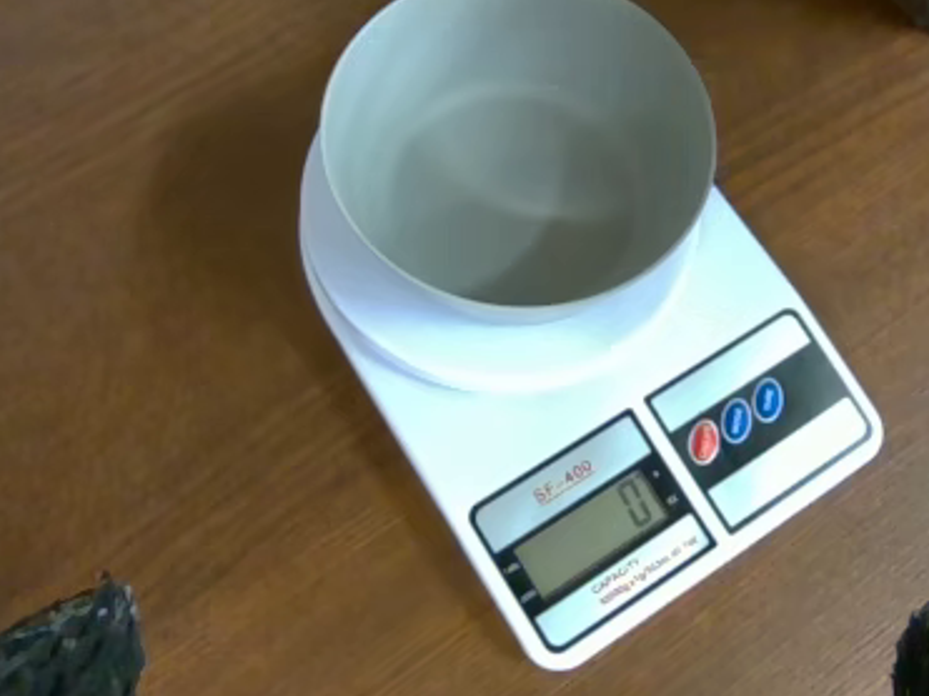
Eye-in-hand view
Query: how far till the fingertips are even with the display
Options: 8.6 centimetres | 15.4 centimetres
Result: 15.4 centimetres
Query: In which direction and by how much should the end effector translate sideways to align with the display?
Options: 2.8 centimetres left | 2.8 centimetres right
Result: 2.8 centimetres right
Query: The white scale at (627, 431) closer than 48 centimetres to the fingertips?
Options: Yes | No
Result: Yes
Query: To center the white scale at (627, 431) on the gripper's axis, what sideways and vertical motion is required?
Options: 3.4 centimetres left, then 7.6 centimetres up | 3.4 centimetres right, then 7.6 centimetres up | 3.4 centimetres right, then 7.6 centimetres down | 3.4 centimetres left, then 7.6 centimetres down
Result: 3.4 centimetres right, then 7.6 centimetres down
